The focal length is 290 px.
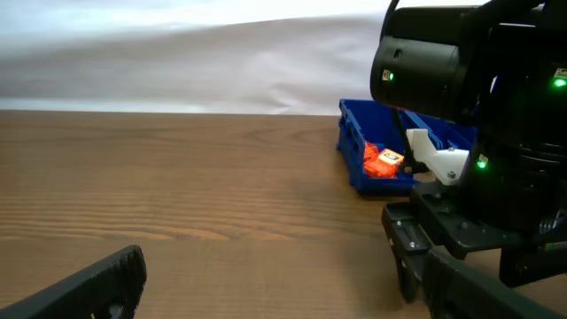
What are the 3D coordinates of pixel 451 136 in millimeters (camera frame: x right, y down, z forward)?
(286, -38, 468)

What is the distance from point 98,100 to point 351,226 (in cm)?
57.3

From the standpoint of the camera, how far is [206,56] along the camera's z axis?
0.555 meters

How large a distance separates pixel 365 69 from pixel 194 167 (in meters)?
0.381

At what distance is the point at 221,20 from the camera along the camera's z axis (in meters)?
0.520

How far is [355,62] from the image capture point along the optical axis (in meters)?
0.563

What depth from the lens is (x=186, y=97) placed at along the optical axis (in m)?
0.602

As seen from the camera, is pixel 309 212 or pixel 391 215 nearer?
pixel 391 215

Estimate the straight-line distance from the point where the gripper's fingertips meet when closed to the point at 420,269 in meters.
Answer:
0.137

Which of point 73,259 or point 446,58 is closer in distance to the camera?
point 446,58

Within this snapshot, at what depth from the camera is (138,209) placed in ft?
1.184

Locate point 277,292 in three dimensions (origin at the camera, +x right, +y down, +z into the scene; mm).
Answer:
(0, 125, 270)

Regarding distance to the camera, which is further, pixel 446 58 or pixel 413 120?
pixel 413 120

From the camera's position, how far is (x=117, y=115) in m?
0.601

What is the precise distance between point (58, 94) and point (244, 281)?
58.9 cm

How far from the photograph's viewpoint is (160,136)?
20.83 inches

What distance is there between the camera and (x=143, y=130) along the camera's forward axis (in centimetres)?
54.5

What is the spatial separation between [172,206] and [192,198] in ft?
0.090

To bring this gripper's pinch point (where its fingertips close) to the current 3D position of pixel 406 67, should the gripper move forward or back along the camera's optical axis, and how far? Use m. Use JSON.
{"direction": "forward", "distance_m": 0.081}

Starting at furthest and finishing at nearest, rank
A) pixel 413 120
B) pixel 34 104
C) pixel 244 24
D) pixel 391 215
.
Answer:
pixel 34 104
pixel 244 24
pixel 413 120
pixel 391 215

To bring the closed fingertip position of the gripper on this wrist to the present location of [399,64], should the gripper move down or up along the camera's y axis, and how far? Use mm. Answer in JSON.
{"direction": "up", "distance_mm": 96}

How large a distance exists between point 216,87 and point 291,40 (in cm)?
17.7

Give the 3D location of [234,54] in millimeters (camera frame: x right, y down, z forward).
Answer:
(-83, -204, 554)

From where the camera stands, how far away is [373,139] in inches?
19.98

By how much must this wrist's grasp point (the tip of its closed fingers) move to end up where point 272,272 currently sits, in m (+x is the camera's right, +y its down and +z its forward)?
(-0.005, 0.077, 0.192)

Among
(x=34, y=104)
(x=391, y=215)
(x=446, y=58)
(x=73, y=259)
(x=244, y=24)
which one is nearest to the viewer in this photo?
(x=446, y=58)

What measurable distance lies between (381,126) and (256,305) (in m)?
0.363
